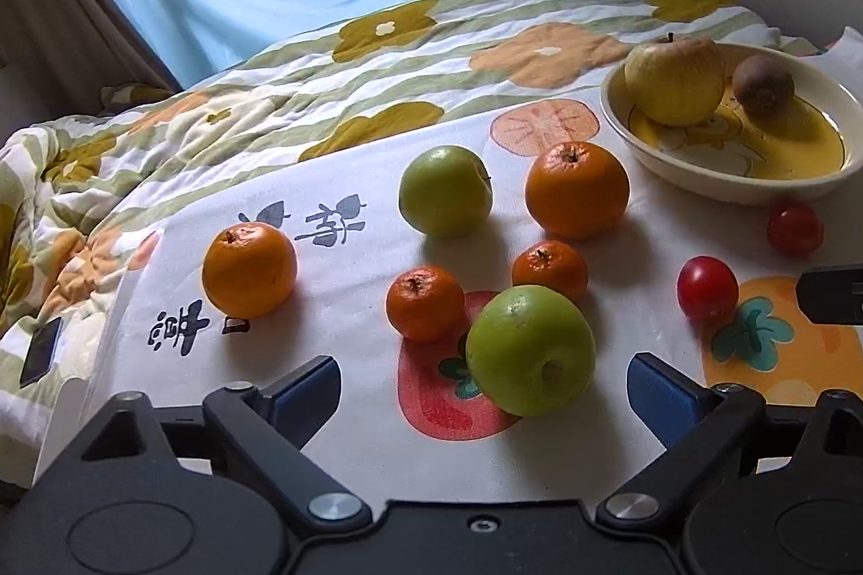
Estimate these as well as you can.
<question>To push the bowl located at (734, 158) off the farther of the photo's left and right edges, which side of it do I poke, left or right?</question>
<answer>right</answer>
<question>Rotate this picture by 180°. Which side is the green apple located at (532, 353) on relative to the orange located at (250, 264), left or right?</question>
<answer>left</answer>
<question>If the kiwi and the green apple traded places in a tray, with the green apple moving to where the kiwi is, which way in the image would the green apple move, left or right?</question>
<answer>right</answer>
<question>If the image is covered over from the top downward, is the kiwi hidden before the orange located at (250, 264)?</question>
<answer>yes</answer>
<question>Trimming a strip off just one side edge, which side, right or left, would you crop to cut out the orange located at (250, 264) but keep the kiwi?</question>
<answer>left</answer>
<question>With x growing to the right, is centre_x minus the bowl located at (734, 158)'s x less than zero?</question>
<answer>yes</answer>
